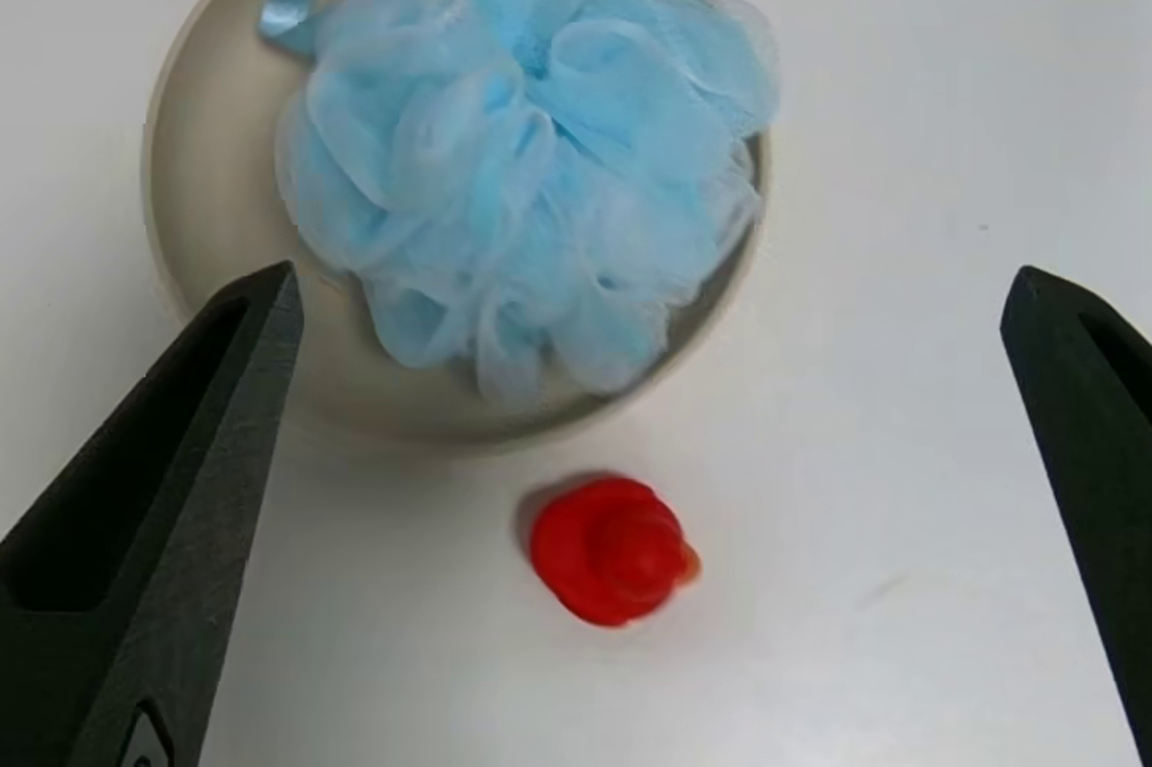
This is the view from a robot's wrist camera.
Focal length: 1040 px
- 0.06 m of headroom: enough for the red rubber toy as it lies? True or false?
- True
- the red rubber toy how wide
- 0.045 m
